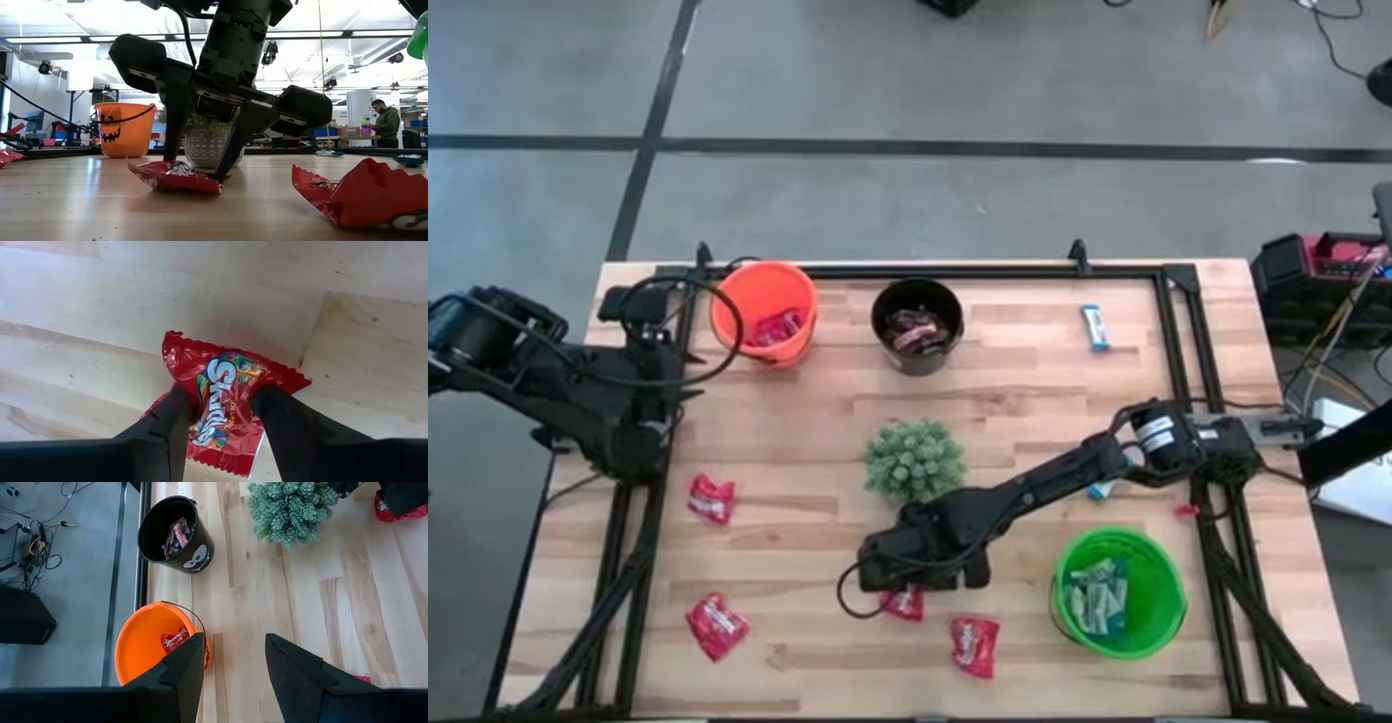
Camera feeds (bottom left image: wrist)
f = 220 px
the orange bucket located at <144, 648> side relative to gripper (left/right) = left
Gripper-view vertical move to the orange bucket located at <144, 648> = down
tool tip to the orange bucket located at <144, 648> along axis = 274 millimeters
